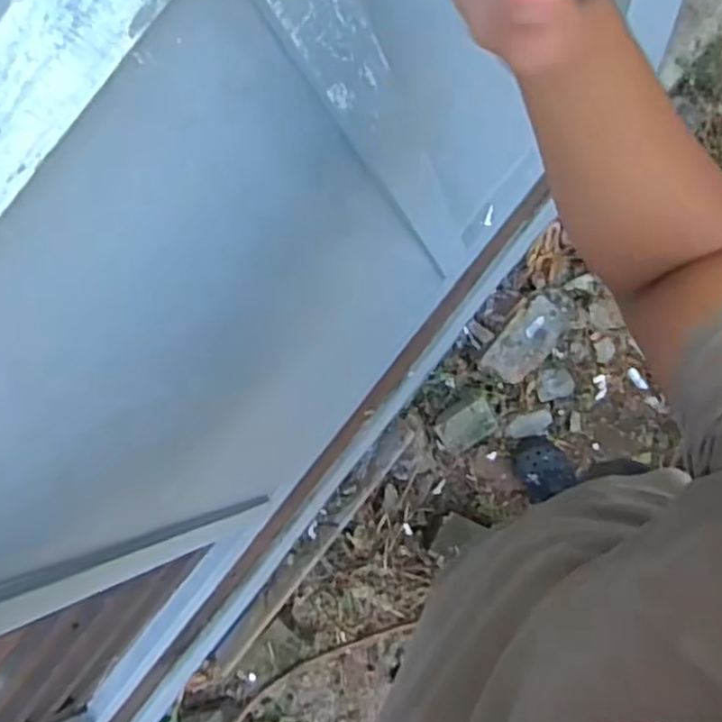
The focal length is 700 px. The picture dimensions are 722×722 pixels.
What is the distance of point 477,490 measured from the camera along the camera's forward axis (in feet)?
5.145

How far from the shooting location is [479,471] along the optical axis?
5.123ft

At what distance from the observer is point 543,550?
0.484 metres

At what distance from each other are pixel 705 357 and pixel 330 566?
1306 mm

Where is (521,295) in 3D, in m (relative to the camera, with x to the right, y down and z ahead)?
(0.347, -0.146, 1.477)

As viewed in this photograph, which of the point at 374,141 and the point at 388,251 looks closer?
the point at 374,141

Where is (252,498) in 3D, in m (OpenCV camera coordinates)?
(-0.149, 0.187, 1.021)

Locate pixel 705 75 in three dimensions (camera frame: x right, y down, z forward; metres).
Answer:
(0.780, -0.649, 1.490)

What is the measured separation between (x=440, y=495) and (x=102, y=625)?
0.790m

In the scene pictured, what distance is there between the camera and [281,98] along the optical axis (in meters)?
0.405

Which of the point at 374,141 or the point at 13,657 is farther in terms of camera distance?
the point at 13,657

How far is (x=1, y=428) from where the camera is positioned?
0.421 m

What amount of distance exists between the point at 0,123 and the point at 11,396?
19.1 cm

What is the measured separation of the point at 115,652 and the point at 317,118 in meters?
0.898

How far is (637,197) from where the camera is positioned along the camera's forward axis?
36.5 cm

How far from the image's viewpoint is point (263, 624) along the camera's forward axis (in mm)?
1571

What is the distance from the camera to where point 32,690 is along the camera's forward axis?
2.962 feet

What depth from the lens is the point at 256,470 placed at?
0.961m

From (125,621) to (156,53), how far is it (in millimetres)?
890

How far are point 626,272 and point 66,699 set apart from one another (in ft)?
3.297
